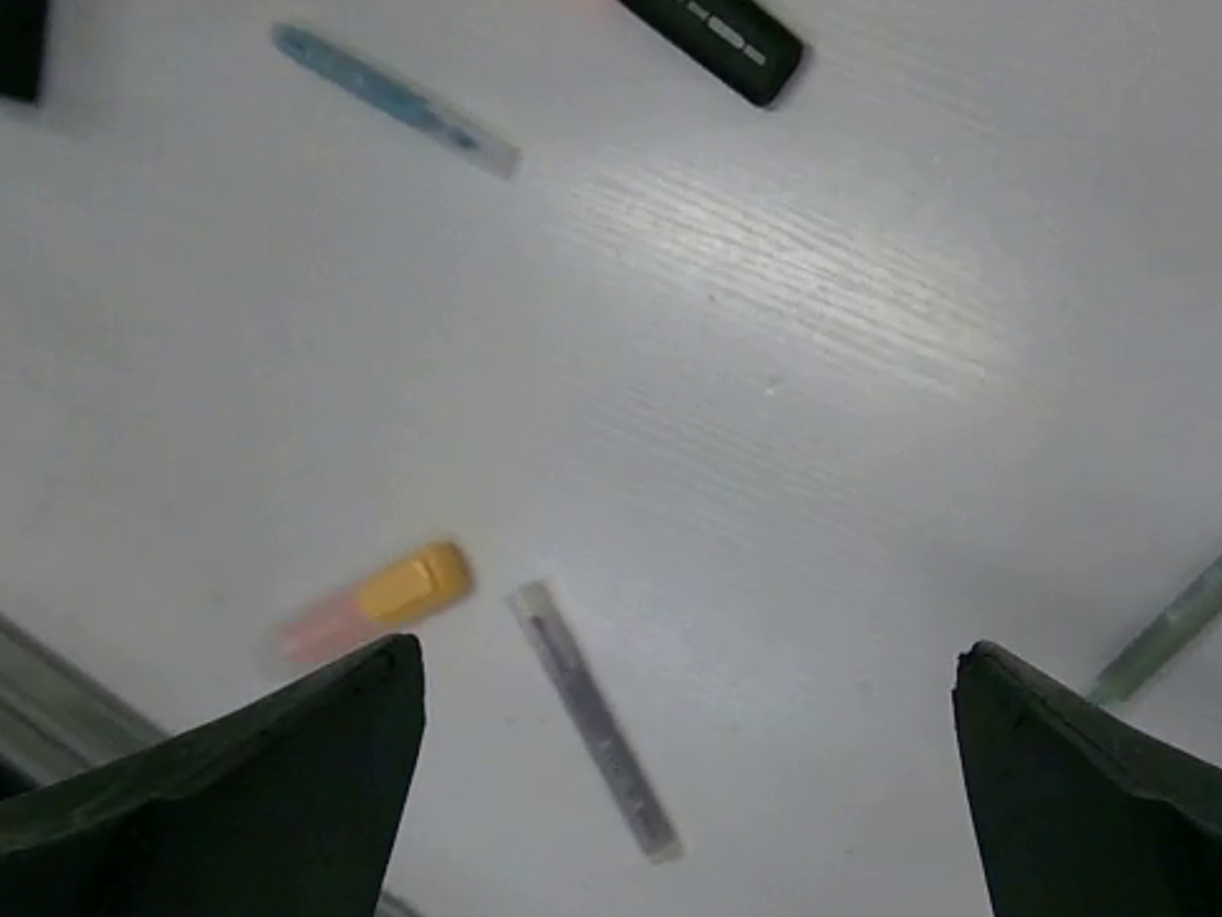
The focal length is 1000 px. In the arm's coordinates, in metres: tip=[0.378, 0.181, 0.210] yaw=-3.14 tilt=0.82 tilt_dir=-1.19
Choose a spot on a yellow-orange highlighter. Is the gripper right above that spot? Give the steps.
Yellow-orange highlighter: at (412, 589)
Where the gripper would land: (928, 526)
Offset right in the picture ≈ -0.201 m
Offset up in the picture ≈ -0.034 m
Picture right, in the arm's axes = (cos(yaw), sin(yaw)) = (cos(-3.14), sin(-3.14)) = (-1.000, -0.002)
Picture up, in the arm's axes = (-sin(yaw), cos(yaw)) = (0.002, -1.000)
Move = offset right × picture right + offset up × picture up = -0.201 × (-1.000, -0.002) + (-0.034) × (0.002, -1.000) = (0.201, 0.034) m
Goal = tip + move = (0.378, 0.181) + (0.201, 0.034) = (0.579, 0.215) m
Distance to move = √(0.201² + 0.034²) = 0.204 m
Lined up (within 0.02 m)? 0.204 ≥ 0.02, so no
